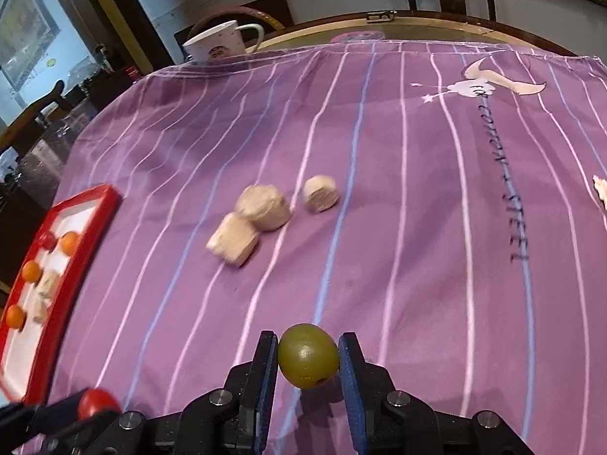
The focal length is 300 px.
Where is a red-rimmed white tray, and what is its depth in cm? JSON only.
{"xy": [79, 212], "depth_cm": 37.4}
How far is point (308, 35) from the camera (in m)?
0.518
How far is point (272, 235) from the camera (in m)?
0.221
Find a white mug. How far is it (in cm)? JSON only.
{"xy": [218, 42], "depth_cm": 38.3}
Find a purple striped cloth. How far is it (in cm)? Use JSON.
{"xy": [466, 252], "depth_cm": 16.5}
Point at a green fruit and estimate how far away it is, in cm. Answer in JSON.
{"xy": [308, 358], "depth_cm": 11.0}
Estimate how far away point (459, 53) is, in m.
0.310
